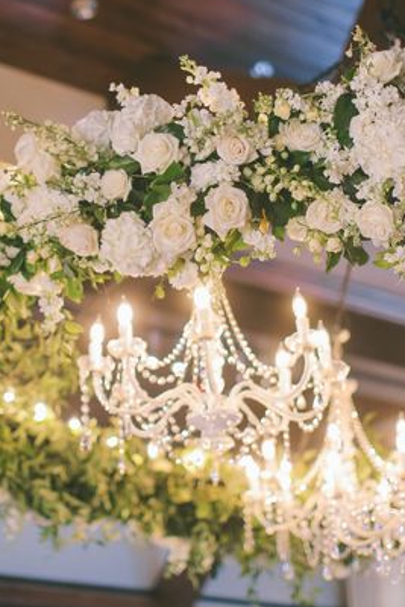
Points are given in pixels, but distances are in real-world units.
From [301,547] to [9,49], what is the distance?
9.27ft

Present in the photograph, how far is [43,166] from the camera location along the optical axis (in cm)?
330

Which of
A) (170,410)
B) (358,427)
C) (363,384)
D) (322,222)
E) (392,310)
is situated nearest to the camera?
(322,222)

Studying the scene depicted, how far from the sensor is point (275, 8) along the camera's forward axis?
20.1ft

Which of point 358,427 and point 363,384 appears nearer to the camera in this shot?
point 358,427

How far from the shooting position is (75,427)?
18.3 ft

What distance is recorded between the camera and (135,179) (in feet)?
11.0

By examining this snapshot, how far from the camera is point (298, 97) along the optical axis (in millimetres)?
3233

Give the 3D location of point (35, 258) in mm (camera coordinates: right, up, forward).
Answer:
(-437, 117, 3488)

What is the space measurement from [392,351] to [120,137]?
164 inches

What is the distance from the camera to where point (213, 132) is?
3222mm

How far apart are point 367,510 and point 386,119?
8.27 ft

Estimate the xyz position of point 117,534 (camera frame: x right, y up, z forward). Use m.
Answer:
(-0.40, -1.08, 6.30)

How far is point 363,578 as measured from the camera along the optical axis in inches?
377

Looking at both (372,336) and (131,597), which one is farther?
(131,597)

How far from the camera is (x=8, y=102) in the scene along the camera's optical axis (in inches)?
239

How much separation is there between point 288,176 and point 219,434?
3.78 ft

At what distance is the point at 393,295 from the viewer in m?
6.49

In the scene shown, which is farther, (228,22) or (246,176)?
(228,22)

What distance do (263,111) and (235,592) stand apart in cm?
668

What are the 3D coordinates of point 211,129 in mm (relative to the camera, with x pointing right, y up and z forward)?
(22, 421, 3226)

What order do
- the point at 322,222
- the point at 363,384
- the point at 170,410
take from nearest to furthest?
the point at 322,222 < the point at 170,410 < the point at 363,384

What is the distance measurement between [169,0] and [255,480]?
2.19 meters
